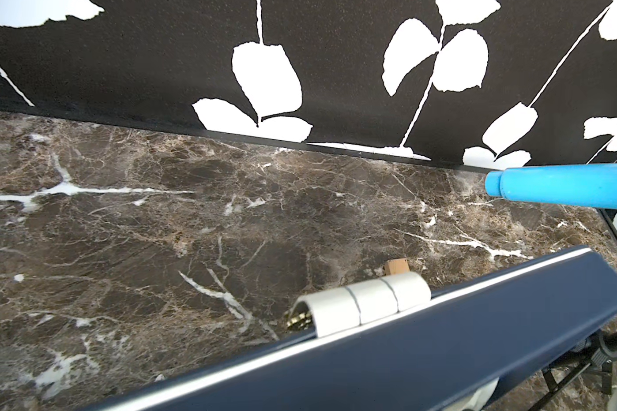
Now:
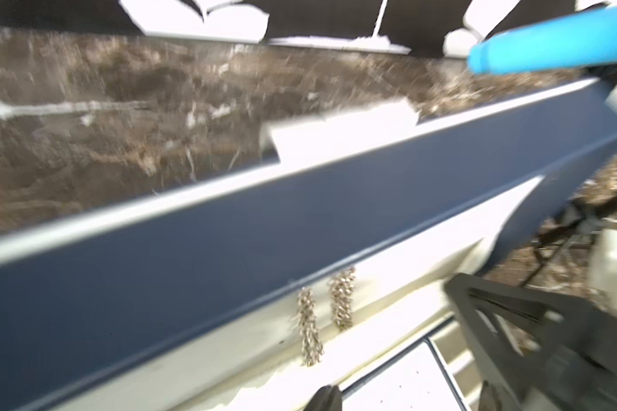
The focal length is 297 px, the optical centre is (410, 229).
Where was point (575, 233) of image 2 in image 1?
[589, 362]
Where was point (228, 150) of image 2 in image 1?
[256, 239]
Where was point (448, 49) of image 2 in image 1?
[465, 161]
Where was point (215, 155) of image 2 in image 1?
[243, 243]
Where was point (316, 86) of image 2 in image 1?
[344, 186]
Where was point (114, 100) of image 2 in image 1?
[167, 188]
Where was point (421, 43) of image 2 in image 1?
[441, 154]
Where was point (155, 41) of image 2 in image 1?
[213, 140]
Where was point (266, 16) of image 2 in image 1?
[310, 126]
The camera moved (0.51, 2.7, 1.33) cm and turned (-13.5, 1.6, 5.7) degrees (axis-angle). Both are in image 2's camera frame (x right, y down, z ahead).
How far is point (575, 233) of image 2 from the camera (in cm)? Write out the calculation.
In image 1: (589, 362)
Lens distortion: small, but non-square pixels can throw off triangulation
Depth by eye ≈ 29.3 cm
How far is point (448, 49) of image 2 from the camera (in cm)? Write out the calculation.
In image 1: (465, 161)
Lens distortion: small, but non-square pixels can throw off triangulation
Depth by eye ≈ 46.8 cm
